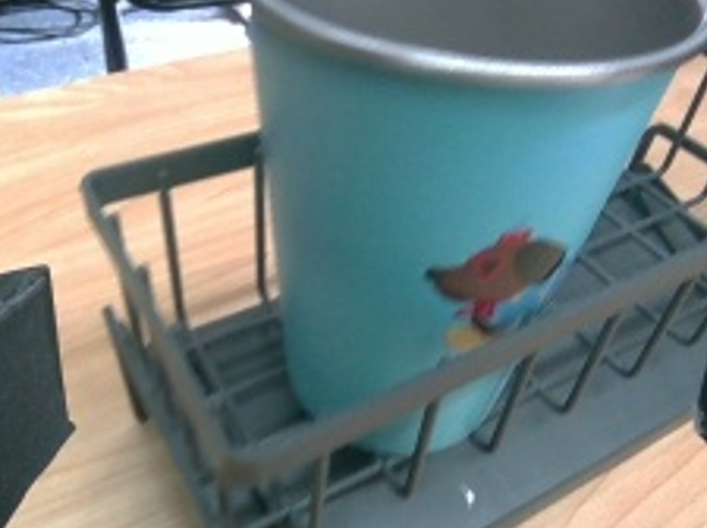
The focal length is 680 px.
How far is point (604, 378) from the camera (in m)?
0.235
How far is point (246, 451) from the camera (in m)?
0.116
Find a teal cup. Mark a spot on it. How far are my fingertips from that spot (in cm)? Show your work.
Where the fingertips would meet: at (375, 322), depth ≈ 11.4 cm
Teal cup: at (476, 36), depth ≈ 16.4 cm
Ahead = object depth - fingertip depth = 16.4 - 11.4 = 5.0 cm
Right of the fingertips ≈ 2.9 cm
Down from the fingertips ≈ -6.5 cm
Straight-line distance = √(ahead² + right² + down²) = √(5.0² + 2.9² + (-6.5)²) = 8.7 cm
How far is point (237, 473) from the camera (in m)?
0.116
